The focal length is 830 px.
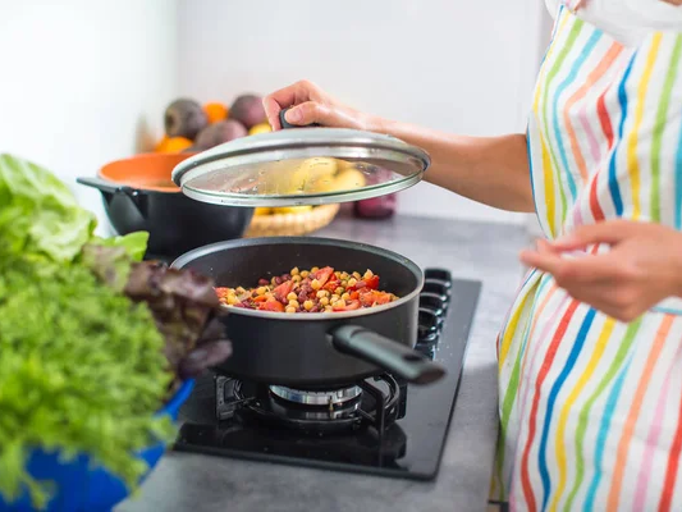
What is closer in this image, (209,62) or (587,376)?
(587,376)

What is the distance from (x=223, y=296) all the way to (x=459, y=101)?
931 mm

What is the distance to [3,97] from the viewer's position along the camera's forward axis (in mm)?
1217

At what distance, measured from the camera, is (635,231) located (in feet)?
2.21

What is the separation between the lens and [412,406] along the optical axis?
0.96 m

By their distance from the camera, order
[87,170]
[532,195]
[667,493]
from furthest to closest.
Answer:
[87,170]
[532,195]
[667,493]

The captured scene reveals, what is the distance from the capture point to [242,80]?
1821 mm

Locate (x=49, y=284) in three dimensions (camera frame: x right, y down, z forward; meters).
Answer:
(-0.22, 0.02, 0.63)

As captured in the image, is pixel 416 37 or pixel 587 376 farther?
pixel 416 37

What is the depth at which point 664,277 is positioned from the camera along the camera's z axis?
0.66 metres

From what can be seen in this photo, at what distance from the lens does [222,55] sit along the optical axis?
181 centimetres

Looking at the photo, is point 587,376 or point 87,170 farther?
point 87,170

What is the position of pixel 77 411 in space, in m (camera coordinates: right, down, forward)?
(-0.17, 0.10, 0.53)

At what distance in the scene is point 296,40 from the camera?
178 cm

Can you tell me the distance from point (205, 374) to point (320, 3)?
990 millimetres

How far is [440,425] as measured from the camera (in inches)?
36.1

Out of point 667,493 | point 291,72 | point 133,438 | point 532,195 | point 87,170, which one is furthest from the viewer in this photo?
point 291,72

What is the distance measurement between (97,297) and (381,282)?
0.49 metres

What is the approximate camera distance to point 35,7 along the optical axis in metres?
1.27

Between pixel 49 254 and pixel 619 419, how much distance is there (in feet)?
1.83

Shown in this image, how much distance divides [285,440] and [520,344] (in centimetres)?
32

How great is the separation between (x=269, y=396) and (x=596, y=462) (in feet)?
1.19

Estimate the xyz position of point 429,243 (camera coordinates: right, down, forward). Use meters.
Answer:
(0.18, -0.02, 1.68)
